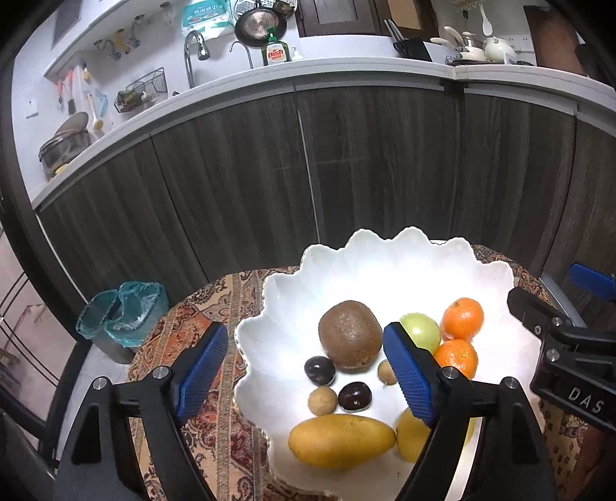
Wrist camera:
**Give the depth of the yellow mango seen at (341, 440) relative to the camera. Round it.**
Its depth is about 12 cm.

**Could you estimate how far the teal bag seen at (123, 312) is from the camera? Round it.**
It's 69 cm away.

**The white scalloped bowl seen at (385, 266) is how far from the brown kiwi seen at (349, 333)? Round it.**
It comes to 11 cm.

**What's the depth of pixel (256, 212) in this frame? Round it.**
Approximately 64 cm.

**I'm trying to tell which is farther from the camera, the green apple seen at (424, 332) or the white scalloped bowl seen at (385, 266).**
That would be the white scalloped bowl.

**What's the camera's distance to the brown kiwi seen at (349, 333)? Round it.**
Estimated at 19 cm.

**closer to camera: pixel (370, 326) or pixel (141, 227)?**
Pixel (370, 326), by the look of it.

